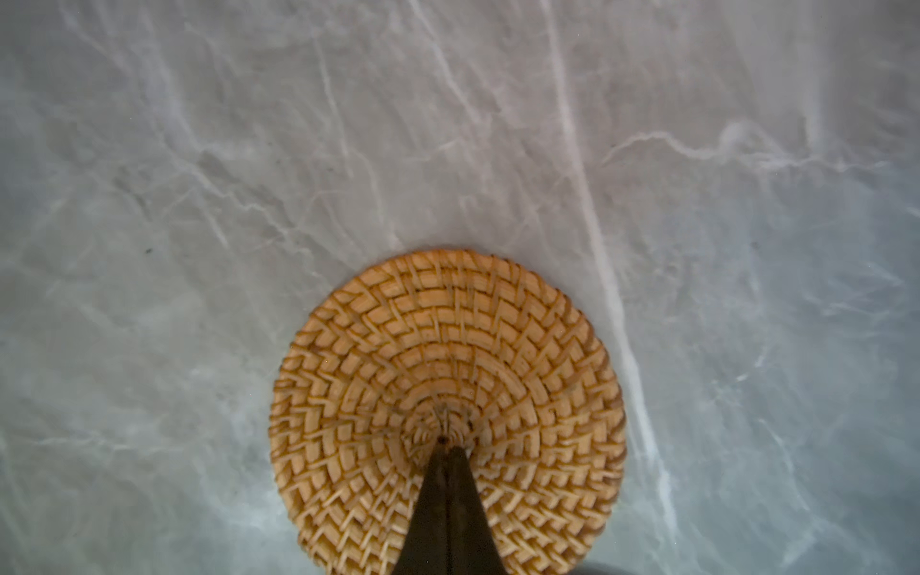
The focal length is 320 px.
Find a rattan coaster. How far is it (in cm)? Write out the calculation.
Location: (448, 348)
Endpoints: (271, 412), (625, 412)
Size in pixels = 625 - 271 = 354 px
Actual size ≈ 10.7 cm
Depth = focal length × actual size / size in pixels = 320 × 10.7 / 354 = 9.7 cm
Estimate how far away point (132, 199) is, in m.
0.098
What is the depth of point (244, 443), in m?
0.103
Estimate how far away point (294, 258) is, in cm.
9.9
